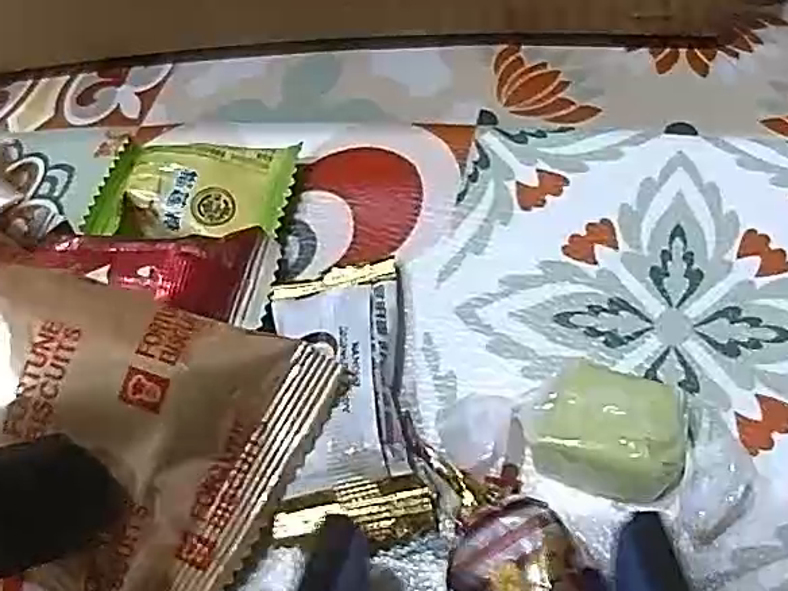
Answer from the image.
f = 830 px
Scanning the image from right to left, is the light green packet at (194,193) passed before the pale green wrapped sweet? no
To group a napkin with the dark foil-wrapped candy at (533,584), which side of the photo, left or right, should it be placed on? right
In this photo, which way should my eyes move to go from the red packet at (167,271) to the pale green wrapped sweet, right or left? right
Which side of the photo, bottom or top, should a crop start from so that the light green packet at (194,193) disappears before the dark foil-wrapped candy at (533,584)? top
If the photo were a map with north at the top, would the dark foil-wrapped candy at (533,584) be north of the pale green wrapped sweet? no
